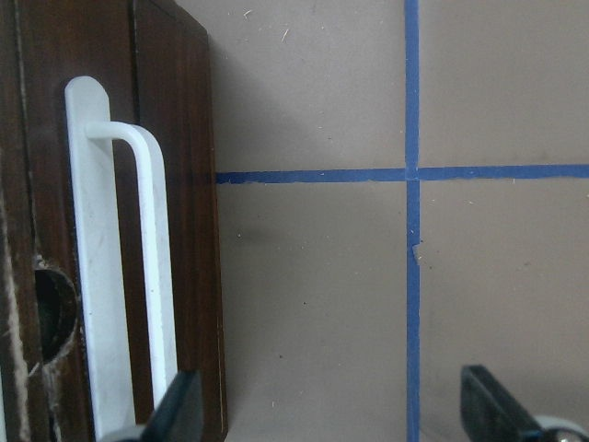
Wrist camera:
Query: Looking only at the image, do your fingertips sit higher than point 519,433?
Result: Yes.
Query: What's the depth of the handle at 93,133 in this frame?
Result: The handle at 93,133 lies at roughly 19.1 centimeters from the camera.
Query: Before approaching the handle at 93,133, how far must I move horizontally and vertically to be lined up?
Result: In its own frame, the gripper should go toward the handle at 93,133 by 10.3 centimeters left and 9.4 centimeters up.
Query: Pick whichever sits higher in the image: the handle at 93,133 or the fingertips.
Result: The handle at 93,133 is higher in the image.
